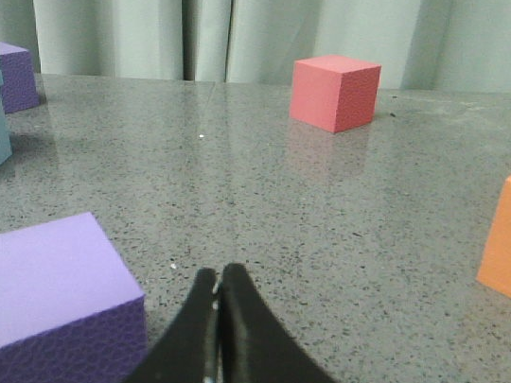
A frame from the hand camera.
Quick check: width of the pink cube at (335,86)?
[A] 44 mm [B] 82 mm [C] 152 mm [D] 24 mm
[B]
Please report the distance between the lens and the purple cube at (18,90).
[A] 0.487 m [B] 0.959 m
[A]
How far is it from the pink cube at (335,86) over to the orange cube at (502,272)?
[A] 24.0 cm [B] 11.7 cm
[A]
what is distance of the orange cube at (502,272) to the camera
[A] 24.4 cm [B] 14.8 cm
[A]
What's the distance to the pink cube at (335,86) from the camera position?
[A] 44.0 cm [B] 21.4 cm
[A]
